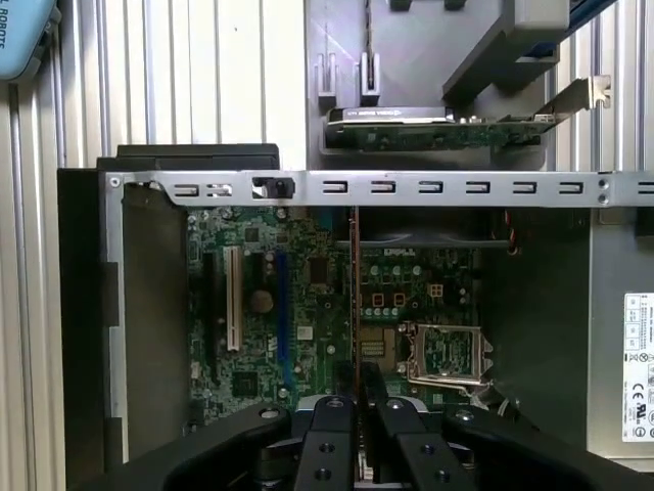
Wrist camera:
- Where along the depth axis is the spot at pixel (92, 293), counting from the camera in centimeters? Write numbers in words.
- nineteen centimetres
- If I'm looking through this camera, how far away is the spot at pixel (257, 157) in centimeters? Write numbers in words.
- twenty-two centimetres
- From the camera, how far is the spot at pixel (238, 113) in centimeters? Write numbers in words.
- thirty-five centimetres
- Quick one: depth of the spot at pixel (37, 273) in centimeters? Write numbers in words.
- thirty-five centimetres
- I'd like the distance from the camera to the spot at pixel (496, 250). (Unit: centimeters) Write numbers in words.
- thirty-two centimetres
